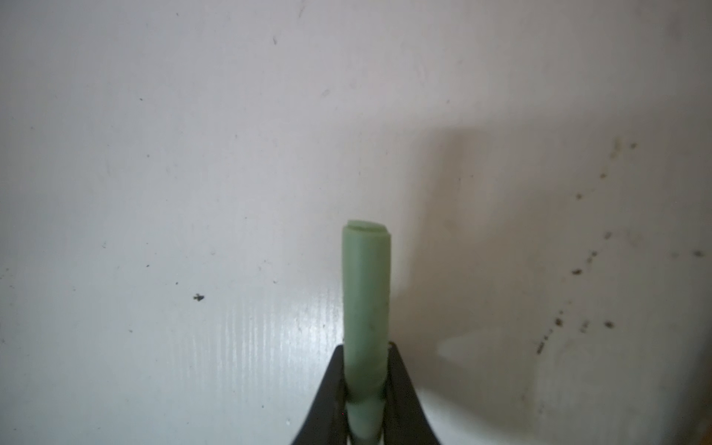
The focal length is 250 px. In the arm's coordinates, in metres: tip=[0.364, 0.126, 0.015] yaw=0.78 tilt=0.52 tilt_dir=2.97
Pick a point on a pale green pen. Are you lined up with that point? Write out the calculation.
Pale green pen: at (364, 422)
Where the gripper would land: (363, 359)
Error right in the image ≈ 0.007 m
Error up in the image ≈ -0.006 m
Image right, in the arm's axes = (cos(yaw), sin(yaw)) = (cos(0.78), sin(0.78)) = (0.711, 0.703)
Image up, in the arm's axes = (-sin(yaw), cos(yaw)) = (-0.703, 0.711)
Move = error right * image right + error up * image up = 0.007 * (0.711, 0.703) + (-0.006) * (-0.703, 0.711) = (0.009, 0.001) m
New position = tip + move = (0.364, 0.126) + (0.009, 0.001) = (0.373, 0.127) m
Distance to move = sqrt(0.009^2 + 0.001^2) = 0.009 m
Lined up (within 0.02 m)? 0.009 < 0.02, so yes
